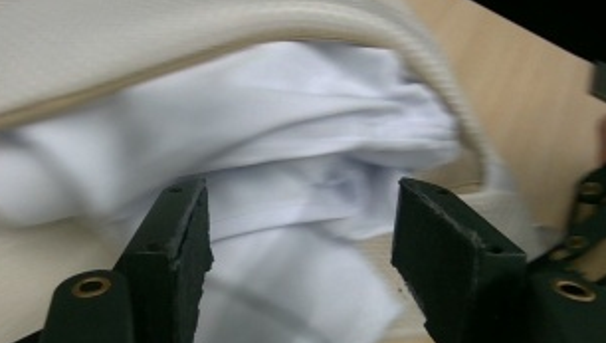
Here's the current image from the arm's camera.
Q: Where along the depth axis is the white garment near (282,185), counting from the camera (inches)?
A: Approximately 7.2 inches
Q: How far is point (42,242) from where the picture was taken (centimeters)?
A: Approximately 16.2 centimeters
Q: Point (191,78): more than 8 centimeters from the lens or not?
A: Yes
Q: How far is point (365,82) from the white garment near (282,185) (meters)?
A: Approximately 0.053 meters
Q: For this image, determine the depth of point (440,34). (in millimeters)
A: Approximately 325 millimeters
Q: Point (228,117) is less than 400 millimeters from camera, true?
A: Yes
